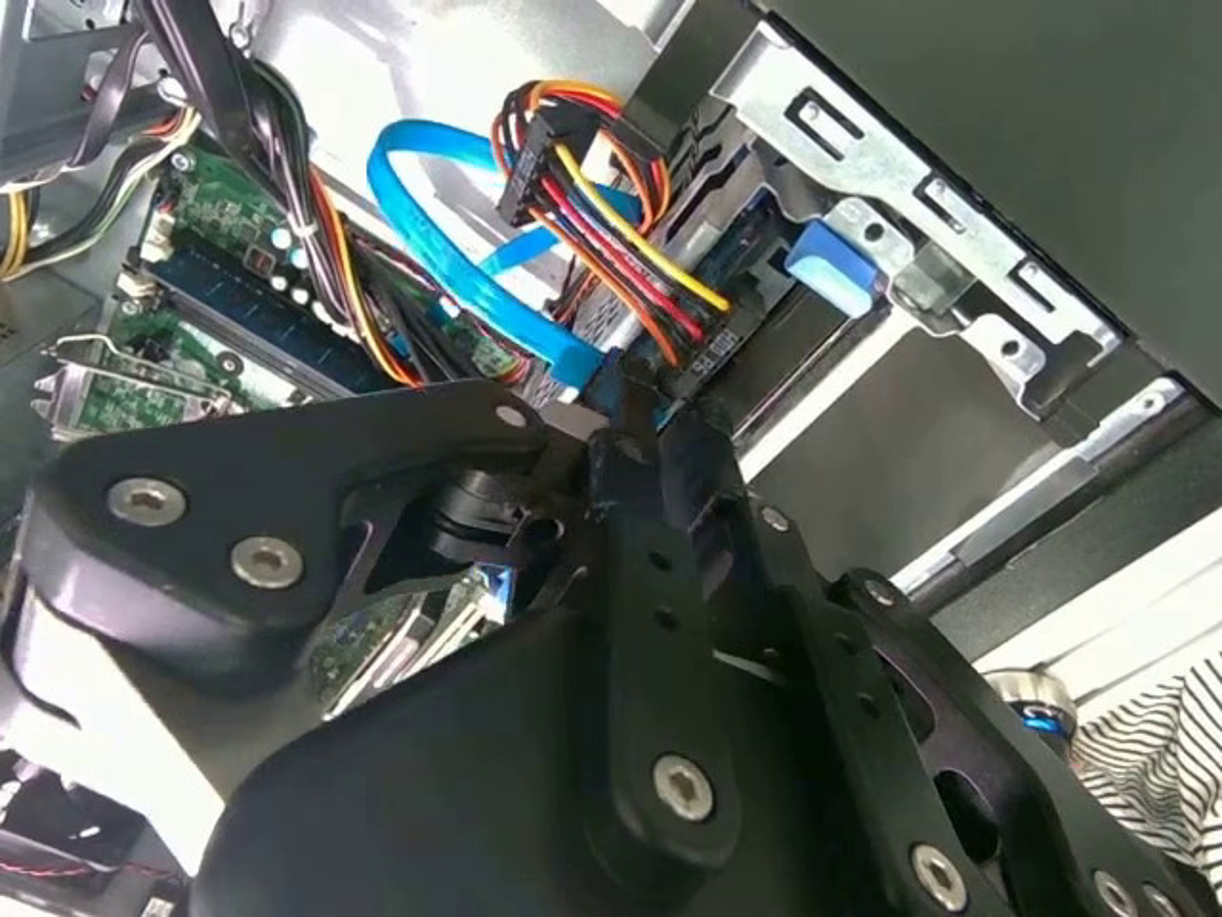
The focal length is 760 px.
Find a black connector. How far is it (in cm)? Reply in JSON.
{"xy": [569, 125], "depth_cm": 14.2}
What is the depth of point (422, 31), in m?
0.26
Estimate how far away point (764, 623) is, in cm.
10.1
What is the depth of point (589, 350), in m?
0.15
